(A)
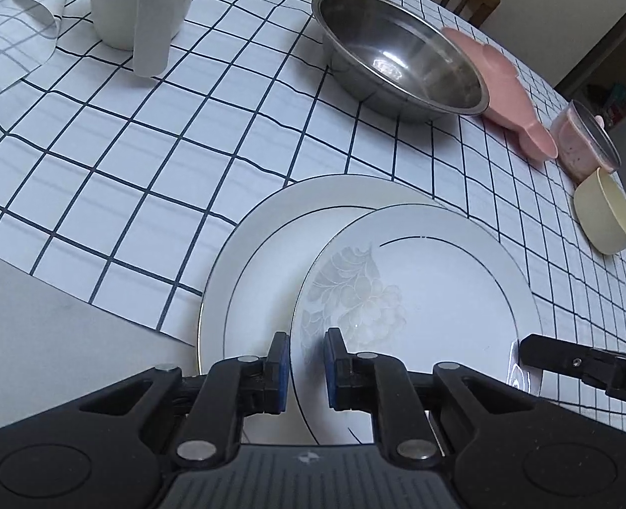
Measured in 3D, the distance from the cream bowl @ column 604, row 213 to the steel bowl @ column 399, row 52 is 309 millimeters.
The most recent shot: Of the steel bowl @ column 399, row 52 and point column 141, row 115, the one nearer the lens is point column 141, row 115.
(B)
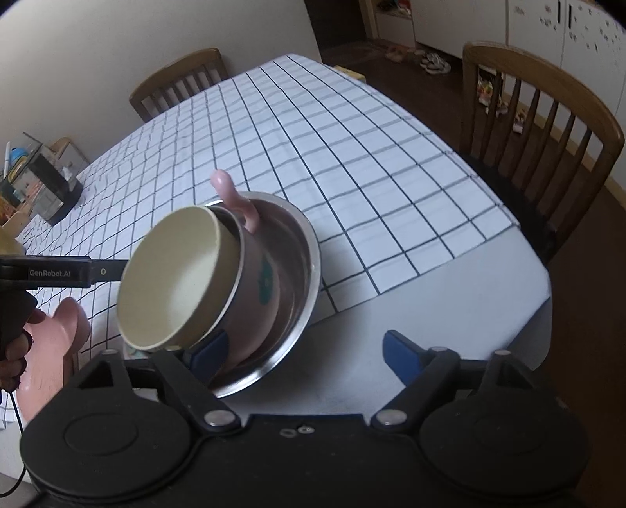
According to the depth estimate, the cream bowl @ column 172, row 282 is 234 millimeters from the camera.
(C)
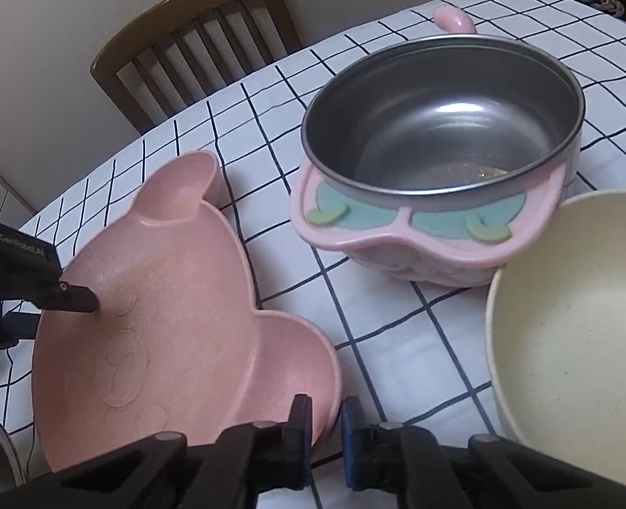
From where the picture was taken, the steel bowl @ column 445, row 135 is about 213 millimeters away.
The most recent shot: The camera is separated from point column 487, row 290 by 190 millimeters.
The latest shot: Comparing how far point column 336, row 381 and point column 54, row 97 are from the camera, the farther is point column 54, row 97.
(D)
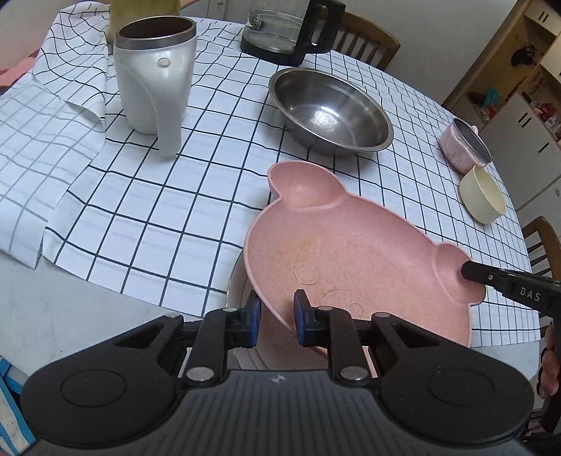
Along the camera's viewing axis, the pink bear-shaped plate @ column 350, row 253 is 207 millimeters out.
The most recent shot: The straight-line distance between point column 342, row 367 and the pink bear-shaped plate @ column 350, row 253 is 152 millimeters.
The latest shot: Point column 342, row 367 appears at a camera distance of 62 millimeters.
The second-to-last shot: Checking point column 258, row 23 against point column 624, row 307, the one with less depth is point column 624, row 307.
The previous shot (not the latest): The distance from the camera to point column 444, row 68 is 213 millimeters.
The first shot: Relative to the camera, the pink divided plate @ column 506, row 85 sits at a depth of 451 millimeters.
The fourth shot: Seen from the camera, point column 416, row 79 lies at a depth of 1100 millimeters.
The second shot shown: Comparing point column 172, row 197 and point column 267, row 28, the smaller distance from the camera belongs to point column 172, row 197.
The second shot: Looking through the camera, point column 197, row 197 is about 374 millimeters away.
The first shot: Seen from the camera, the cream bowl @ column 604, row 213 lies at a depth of 348 millimeters.
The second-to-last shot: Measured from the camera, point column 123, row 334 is 231 millimeters away.
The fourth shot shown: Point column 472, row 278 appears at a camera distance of 197 millimeters.
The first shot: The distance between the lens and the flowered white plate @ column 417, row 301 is 194 millimeters.
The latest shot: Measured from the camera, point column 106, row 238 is 214 millimeters away.
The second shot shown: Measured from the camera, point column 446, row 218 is 255 millimeters away.
